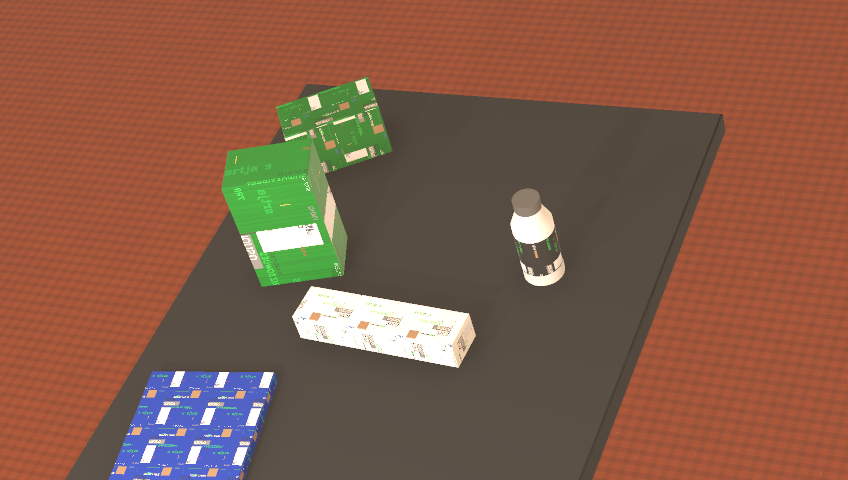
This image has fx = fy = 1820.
How far is the bottle @ column 536, row 239 located from the box @ column 338, row 124? A rough figure will do.
about 0.3 m

Based on this photo, what's the distance between the spot at column 817, row 153 and the spot at column 361, row 334? A rough figure will do.
about 1.3 m

The spot at column 817, row 153 or the spot at column 361, row 334: which one is nearer the camera?
the spot at column 361, row 334

How far off is the bottle @ column 536, row 239 from whoever took this picture? A rough figure will do.
about 1.9 m

Tell me the distance from the camera to the box @ column 338, row 124. A rough figure will do.
about 2.2 m

If you measured from the camera, would the spot at column 378, row 119 or the spot at column 116, row 366 be closer?
the spot at column 378, row 119

